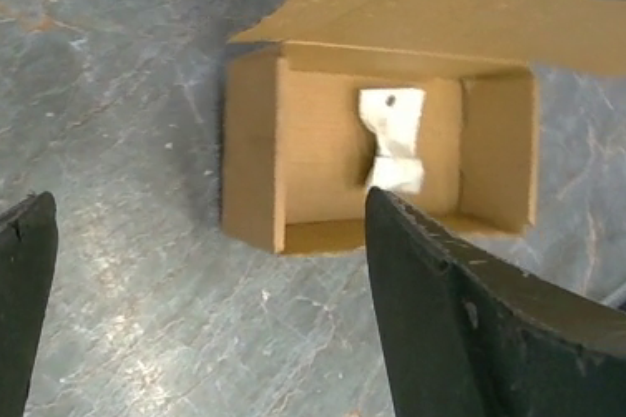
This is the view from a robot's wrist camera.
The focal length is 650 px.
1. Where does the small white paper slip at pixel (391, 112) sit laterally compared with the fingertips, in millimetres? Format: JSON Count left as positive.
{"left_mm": -106}
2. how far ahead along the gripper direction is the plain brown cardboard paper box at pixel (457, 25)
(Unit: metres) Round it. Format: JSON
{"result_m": 0.13}
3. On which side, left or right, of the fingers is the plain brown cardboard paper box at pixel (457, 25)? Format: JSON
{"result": "right"}
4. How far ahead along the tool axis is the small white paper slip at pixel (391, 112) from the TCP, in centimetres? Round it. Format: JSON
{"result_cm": 17}
